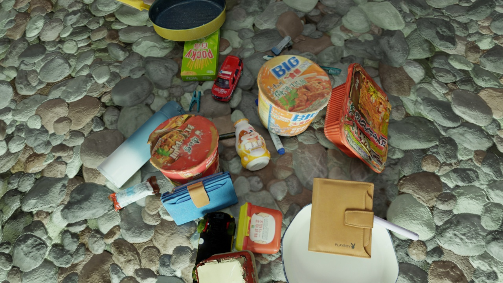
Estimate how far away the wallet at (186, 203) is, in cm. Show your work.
Edge pixels: (166, 210), (233, 186)
Actual span across the view ≈ 13.6 cm
Span in the image = √((233 − 166)² + (210 − 186)²) = 71 px
Focal length ≈ 360 px
Depth = focal length × actual span / span in the image = 360 × 13.6 / 71 = 69.0 cm
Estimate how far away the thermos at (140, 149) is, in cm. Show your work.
Edge pixels: (106, 179), (181, 106)
Actual span across the view ≈ 22.3 cm
Span in the image = √((181 − 106)² + (179 − 106)²) = 105 px
Depth = focal length × actual span / span in the image = 360 × 22.3 / 105 = 76.5 cm
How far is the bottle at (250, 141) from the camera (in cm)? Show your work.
Edge pixels: (239, 119), (260, 169)
Actual span across the view ≈ 11.3 cm
Span in the image = √((260 − 239)² + (169 − 119)²) = 54 px
Depth = focal length × actual span / span in the image = 360 × 11.3 / 54 = 75.3 cm
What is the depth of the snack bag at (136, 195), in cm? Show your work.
Edge pixels: (112, 202), (157, 183)
Actual span across the view ≈ 10.0 cm
Span in the image = √((157 − 112)² + (202 − 183)²) = 49 px
Depth = focal length × actual span / span in the image = 360 × 10.0 / 49 = 73.5 cm
